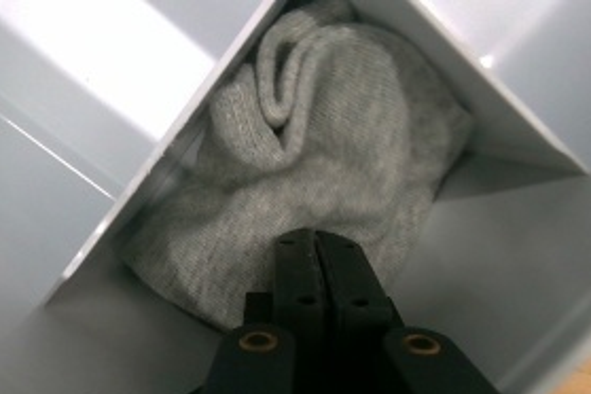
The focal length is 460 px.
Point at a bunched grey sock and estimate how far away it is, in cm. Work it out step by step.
Pixel: (325, 168)
Edges: (211, 124), (412, 244)
Size in pixels = √((412 - 211)² + (244 - 124)²) = 234 px
Actual size ≈ 5.0 cm
Distance = focal length · actual size / size in pixels = 460 · 5.0 / 234 = 9.8 cm
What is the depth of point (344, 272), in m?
0.082
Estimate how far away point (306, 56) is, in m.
0.096
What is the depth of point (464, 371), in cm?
6.0
